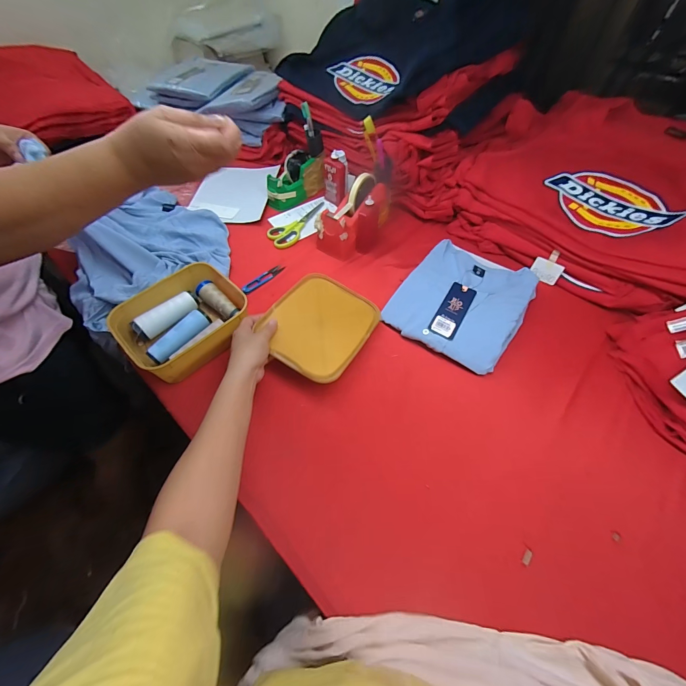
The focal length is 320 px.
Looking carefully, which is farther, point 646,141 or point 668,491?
point 646,141

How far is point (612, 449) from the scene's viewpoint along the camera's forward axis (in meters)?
0.459

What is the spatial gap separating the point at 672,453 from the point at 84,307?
3.354 feet

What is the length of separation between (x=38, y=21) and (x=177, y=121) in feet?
3.985

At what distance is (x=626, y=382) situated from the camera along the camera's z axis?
512 mm

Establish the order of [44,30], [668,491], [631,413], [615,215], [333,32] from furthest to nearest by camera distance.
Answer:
[44,30]
[333,32]
[615,215]
[631,413]
[668,491]

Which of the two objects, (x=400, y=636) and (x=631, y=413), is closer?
(x=400, y=636)

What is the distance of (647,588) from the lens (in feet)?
1.229

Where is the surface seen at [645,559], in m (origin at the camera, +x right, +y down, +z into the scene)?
(0.372, 0.266, 0.389)

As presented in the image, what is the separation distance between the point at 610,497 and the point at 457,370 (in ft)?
0.837

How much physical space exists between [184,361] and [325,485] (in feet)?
0.946

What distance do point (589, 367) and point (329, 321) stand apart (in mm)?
454

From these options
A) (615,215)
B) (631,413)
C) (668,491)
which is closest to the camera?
(668,491)

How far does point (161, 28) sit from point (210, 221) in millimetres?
1103

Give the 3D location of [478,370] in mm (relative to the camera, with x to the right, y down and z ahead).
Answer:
(227, 46, 530)

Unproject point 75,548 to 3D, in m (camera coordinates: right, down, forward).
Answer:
(-0.923, 0.709, 1.091)

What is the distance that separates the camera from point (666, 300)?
53.9 centimetres

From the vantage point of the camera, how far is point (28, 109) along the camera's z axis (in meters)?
0.860

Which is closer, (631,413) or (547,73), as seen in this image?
(631,413)

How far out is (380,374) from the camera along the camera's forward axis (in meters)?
0.554

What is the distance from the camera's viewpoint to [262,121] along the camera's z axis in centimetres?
89.1

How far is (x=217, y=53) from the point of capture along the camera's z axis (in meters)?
1.100

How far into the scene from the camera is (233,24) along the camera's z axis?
1155mm
